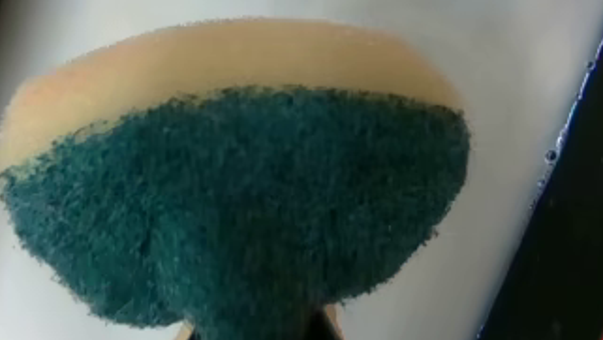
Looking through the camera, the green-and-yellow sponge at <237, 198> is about seventy-two millimetres away.
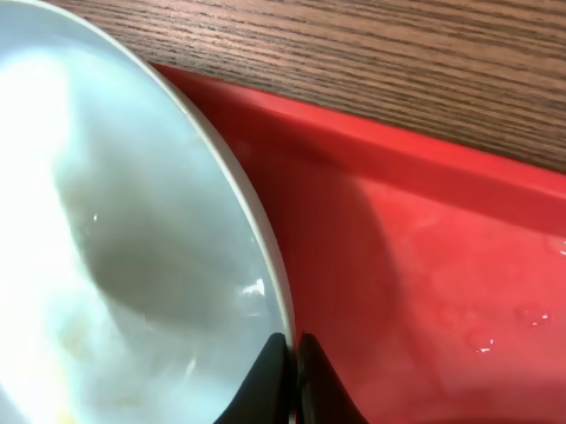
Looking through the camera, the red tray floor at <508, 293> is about one hundred four millimetres away.
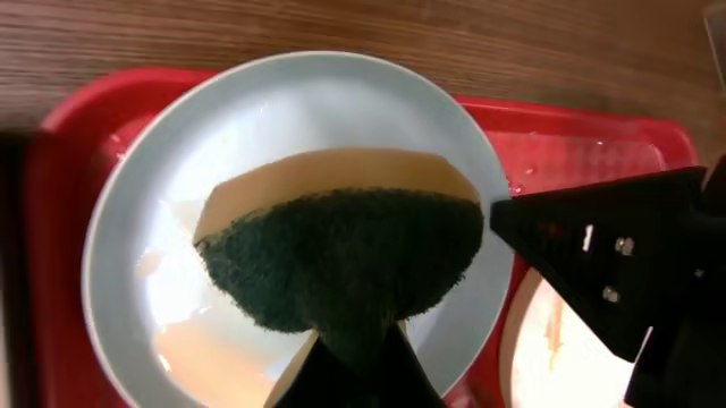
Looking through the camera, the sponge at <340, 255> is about sixty-six millimetres away.
